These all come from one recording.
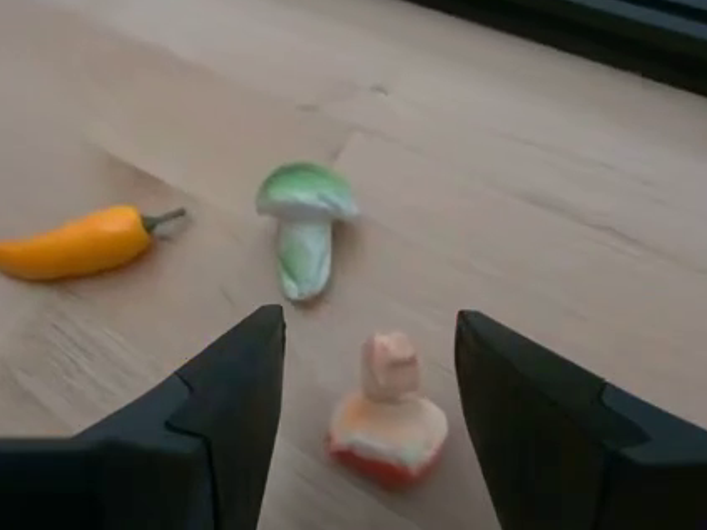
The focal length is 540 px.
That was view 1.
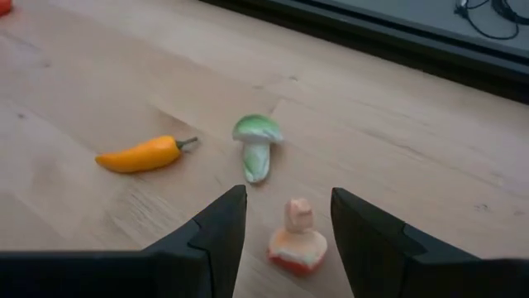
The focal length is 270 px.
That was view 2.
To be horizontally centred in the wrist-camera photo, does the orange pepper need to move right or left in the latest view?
Right

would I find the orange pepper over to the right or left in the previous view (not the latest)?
Left

